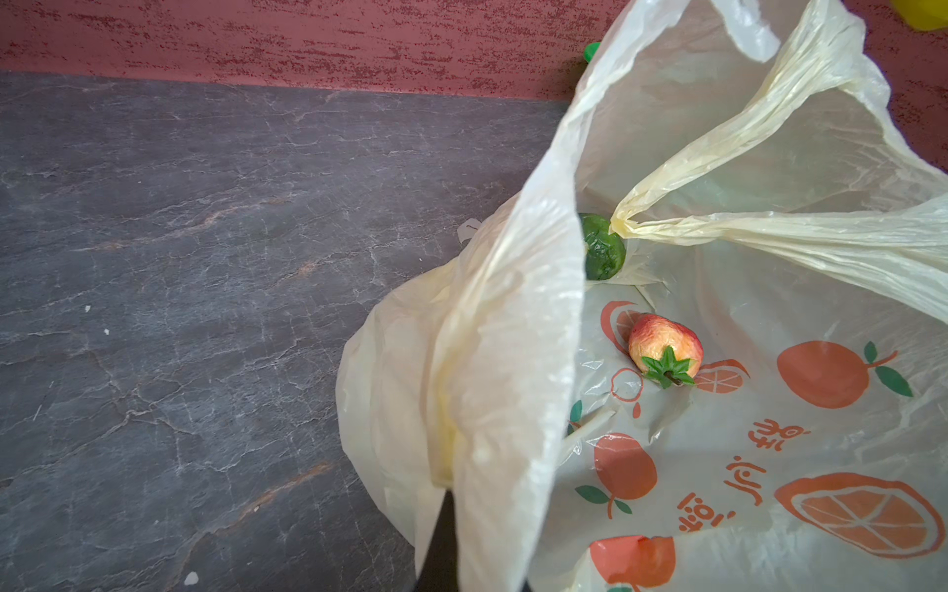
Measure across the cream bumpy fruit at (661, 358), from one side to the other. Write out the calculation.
Physical size ≈ 5.1 cm
Opposite edges: (653, 380), (676, 323)
Apparent size = sqrt((676 - 653)^2 + (380 - 323)^2) = 61 px
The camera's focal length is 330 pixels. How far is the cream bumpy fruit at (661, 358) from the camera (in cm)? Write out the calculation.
Depth = focal length * physical size / apparent size = 330 * 5.1 / 61 = 27.6 cm
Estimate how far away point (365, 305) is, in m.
0.30
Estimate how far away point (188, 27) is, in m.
0.45
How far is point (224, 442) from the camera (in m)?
0.22
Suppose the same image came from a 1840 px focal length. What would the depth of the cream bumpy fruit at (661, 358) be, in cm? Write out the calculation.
Depth = focal length * physical size / apparent size = 1840 * 5.1 / 61 = 153.8 cm
